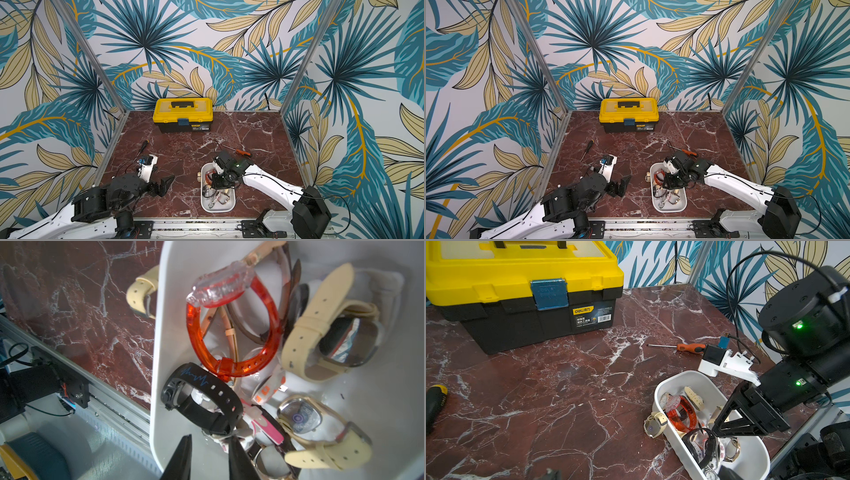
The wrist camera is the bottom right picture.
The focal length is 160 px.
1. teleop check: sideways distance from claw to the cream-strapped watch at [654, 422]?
About 3.1 cm to the right.
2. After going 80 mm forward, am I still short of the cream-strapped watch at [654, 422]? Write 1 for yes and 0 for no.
1
